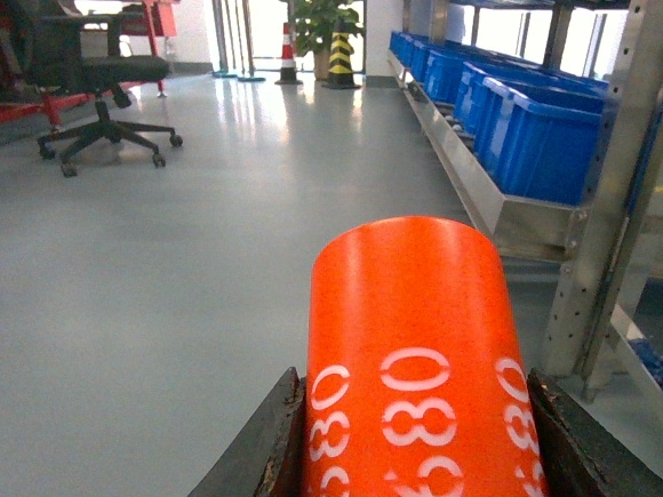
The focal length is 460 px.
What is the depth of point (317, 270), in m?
0.096
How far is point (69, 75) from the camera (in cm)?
186.3
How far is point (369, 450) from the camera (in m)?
0.072
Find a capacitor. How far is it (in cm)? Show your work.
Position in the image: (412, 343)
Endpoints: (306, 382), (525, 382)
Apparent size = 525 - 306 = 219 px
True size ≈ 3.8 cm
Depth = focal length * true size / apparent size = 460 * 3.8 / 219 = 8.0 cm
